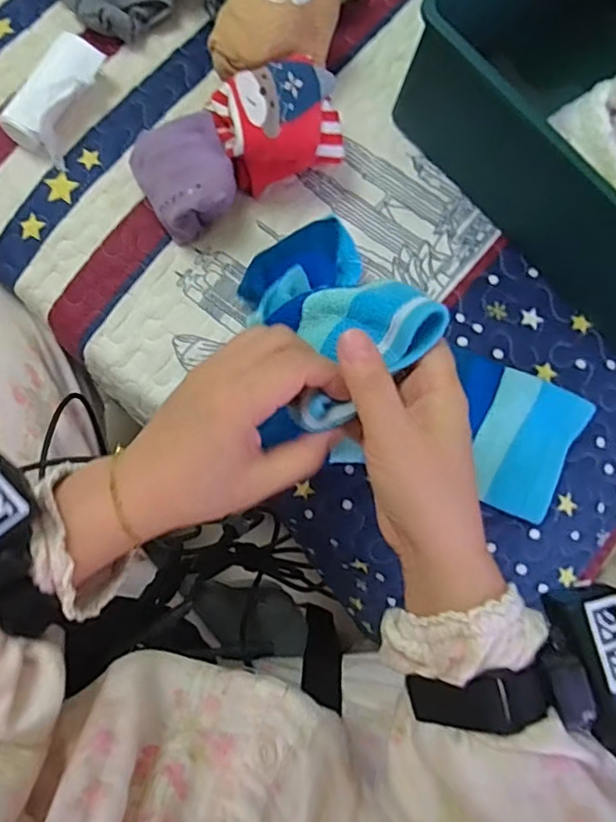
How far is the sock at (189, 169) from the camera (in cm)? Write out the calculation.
Opposite edges: (157, 125), (204, 233)
Actual size ~ 8.6 cm
Size in the image = sqrt((204 - 157)**2 + (233 - 125)**2) = 118 px
Focal length ~ 600 px
Distance = focal length * actual size / size in the image = 600 * 8.6 / 118 = 43.7 cm
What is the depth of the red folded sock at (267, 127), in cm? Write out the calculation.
Opposite edges: (215, 129), (334, 81)
Actual size ~ 9.5 cm
Size in the image = sqrt((334 - 215)**2 + (129 - 81)**2) = 128 px
Distance = focal length * actual size / size in the image = 600 * 9.5 / 128 = 44.5 cm
